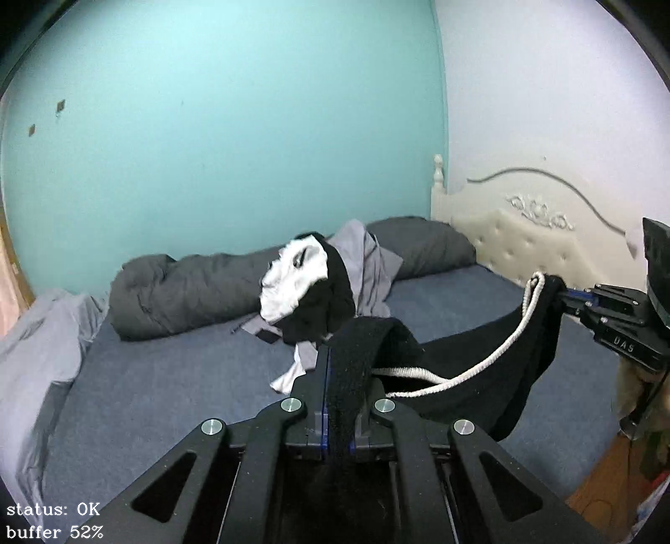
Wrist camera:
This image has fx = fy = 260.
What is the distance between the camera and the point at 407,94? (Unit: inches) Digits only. 45.4
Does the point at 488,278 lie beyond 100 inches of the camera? No
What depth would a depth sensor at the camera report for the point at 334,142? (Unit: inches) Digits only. 46.4
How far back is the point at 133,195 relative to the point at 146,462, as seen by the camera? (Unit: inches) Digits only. 20.8
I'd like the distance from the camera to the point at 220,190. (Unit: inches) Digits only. 42.9
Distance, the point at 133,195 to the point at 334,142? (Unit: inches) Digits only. 41.6
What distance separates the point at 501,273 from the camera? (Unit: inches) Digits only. 44.7
